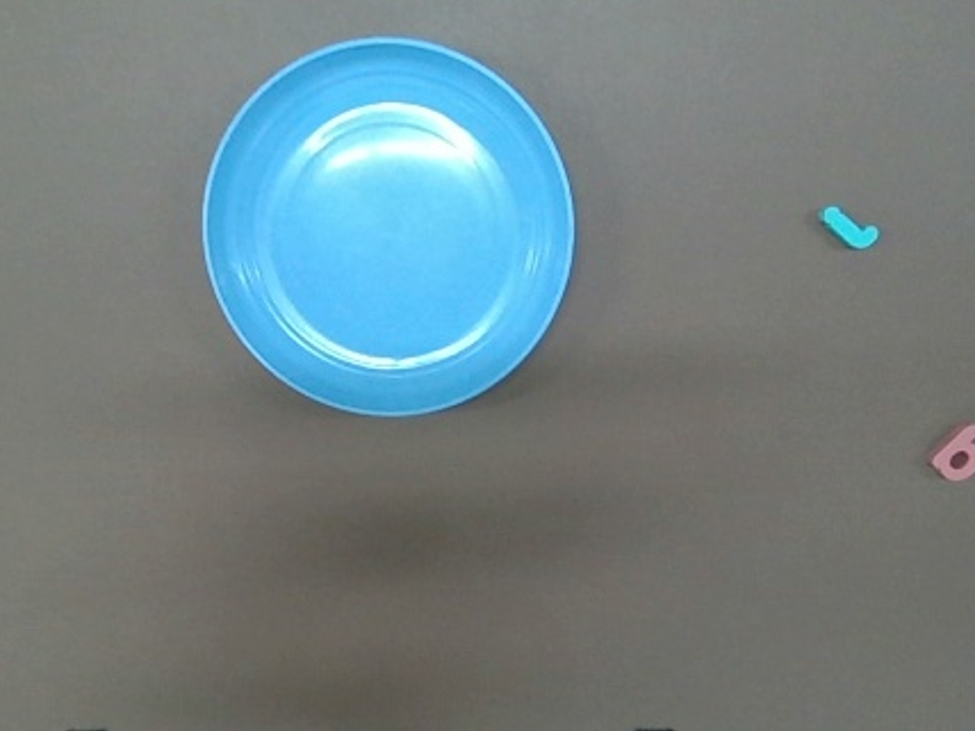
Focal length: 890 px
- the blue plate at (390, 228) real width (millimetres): 195
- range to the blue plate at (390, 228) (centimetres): 48.4
